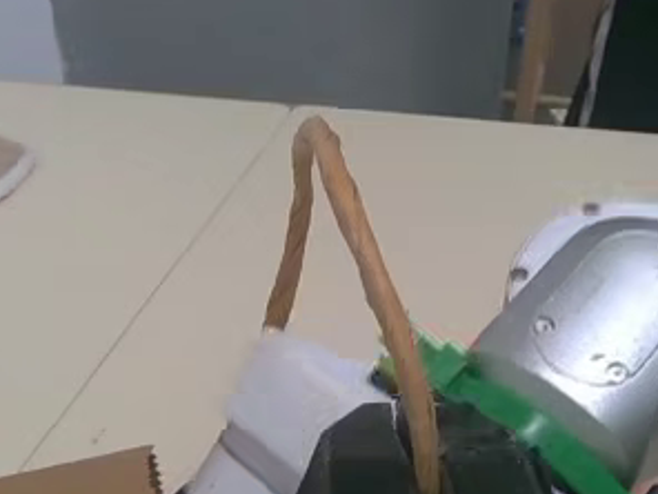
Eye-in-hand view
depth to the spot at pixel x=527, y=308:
0.183 m
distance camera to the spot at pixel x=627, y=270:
0.182 m
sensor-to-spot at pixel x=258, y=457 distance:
0.136 m
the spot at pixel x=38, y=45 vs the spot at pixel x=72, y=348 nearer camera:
the spot at pixel x=72, y=348
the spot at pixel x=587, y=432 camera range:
0.164 m
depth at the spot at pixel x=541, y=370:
0.170 m
